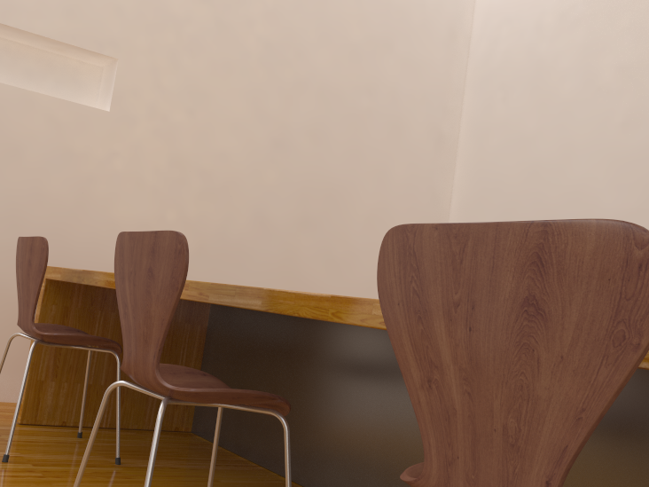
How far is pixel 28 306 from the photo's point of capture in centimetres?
253

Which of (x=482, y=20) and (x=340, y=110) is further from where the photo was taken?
(x=482, y=20)

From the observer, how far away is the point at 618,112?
13.3ft

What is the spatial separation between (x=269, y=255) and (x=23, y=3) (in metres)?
1.72

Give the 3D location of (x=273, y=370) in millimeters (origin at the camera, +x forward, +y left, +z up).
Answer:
(2912, 189, -468)

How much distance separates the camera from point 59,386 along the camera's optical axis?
120 inches

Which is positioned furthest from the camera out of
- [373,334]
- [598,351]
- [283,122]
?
[283,122]

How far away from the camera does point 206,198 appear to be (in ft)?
13.0

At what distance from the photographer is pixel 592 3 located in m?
4.29

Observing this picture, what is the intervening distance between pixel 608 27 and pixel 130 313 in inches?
134

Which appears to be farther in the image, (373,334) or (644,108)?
(644,108)

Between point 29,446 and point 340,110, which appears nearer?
point 29,446

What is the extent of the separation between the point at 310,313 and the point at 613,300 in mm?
825

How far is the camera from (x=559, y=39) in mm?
4429

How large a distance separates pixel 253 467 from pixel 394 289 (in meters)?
2.04

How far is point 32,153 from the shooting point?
3471 mm

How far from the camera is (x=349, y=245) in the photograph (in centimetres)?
449

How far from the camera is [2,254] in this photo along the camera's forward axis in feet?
11.2

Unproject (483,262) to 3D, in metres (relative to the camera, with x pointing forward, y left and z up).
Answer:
(0.83, -0.17, -0.02)

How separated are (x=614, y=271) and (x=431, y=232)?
236 mm

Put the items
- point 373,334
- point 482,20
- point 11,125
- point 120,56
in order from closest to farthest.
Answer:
point 373,334 → point 11,125 → point 120,56 → point 482,20

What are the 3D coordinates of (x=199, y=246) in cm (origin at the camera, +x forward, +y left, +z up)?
(395, 63, -1)

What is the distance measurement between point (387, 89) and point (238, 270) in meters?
1.44
